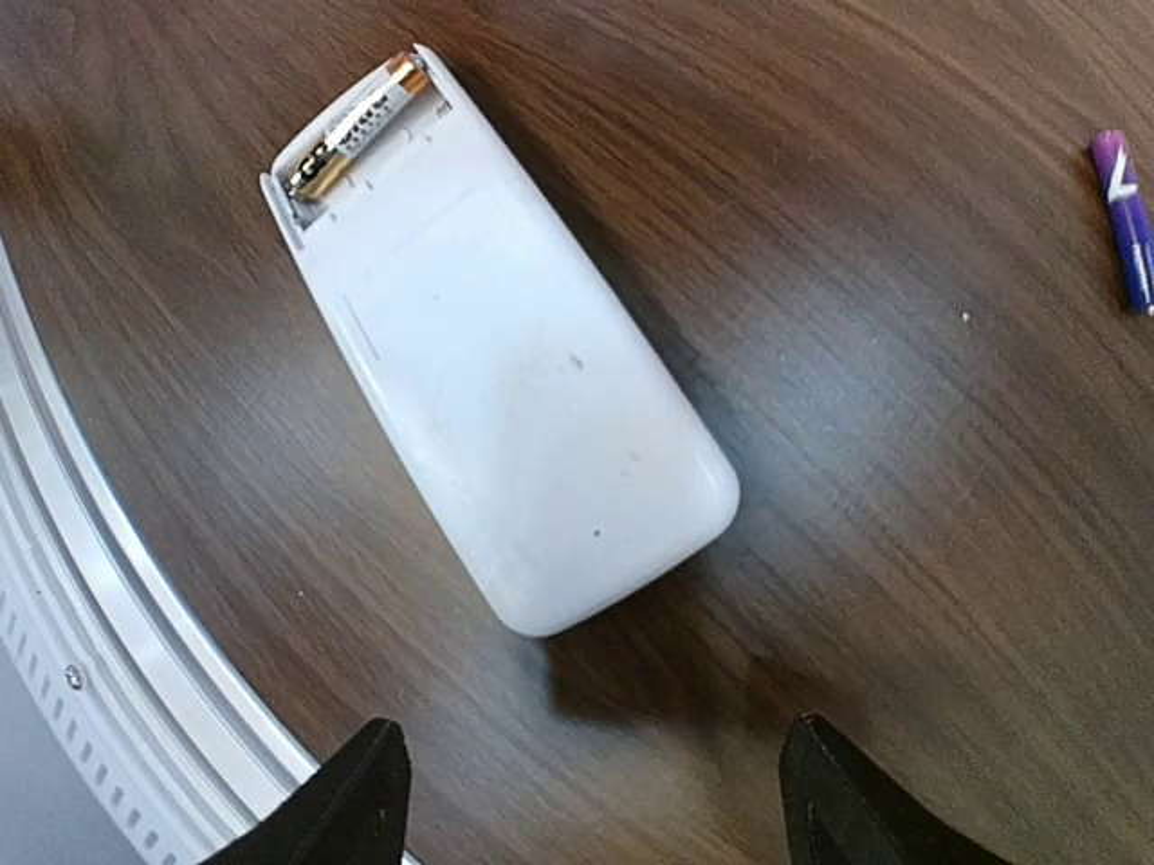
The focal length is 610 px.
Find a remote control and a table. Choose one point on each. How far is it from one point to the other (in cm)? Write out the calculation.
Remote control: at (507, 379), depth ≈ 11.3 cm
Table: at (902, 543), depth ≈ 11.6 cm
Gap across the image ≈ 8.8 cm
Depth gap = 11.6 - 11.3 = 0.3 cm
Total distance = sqrt(gap across the image^2 + depth gap^2) = sqrt(8.8^2 + 0.3^2) = 8.8 cm
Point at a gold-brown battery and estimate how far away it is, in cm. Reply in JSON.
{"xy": [356, 132], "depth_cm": 12.4}
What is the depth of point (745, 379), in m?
0.12
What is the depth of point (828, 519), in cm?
11.9
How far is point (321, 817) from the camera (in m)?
0.06
